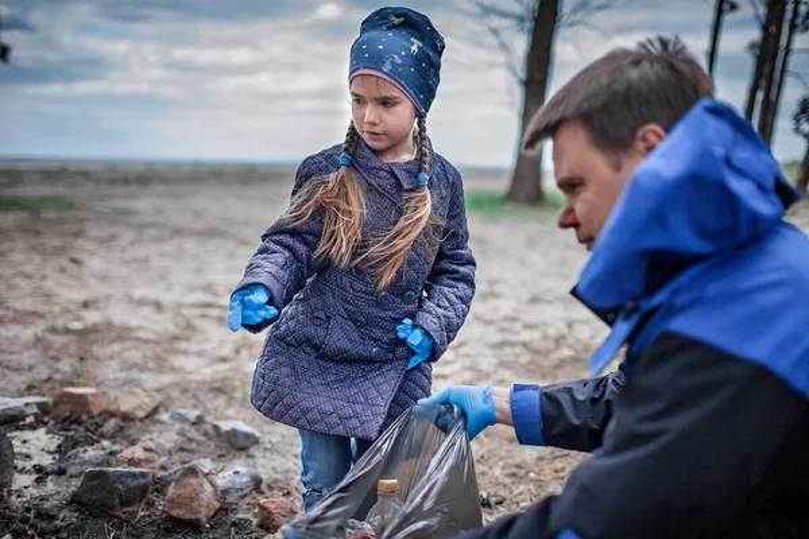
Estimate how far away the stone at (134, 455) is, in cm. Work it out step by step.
Opposite edges: (115, 456), (158, 461)
True size ≈ 17.6 cm
Apparent size = √((158 − 115)² + (461 − 456)²) = 43 px
Focal length ≈ 690 px
Distance from the camera = focal length × true size ÷ apparent size = 690 × 17.6 ÷ 43 = 282.4 cm
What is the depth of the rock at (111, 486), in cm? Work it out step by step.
Opposite edges: (75, 489), (149, 489)
True size ≈ 26.6 cm
Apparent size = 149 − 75 = 74 px
Distance from the camera = focal length × true size ÷ apparent size = 690 × 26.6 ÷ 74 = 248.0 cm
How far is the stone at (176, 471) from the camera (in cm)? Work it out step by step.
Opposite edges: (159, 476), (215, 465)
True size ≈ 22.5 cm
Apparent size = √((215 − 159)² + (476 − 465)²) = 57 px
Distance from the camera = focal length × true size ÷ apparent size = 690 × 22.5 ÷ 57 = 272.4 cm
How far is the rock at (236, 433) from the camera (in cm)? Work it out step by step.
Opposite edges: (213, 421), (255, 445)
True size ≈ 22.1 cm
Apparent size = √((255 − 213)² + (445 − 421)²) = 48 px
Distance from the camera = focal length × true size ÷ apparent size = 690 × 22.1 ÷ 48 = 317.7 cm
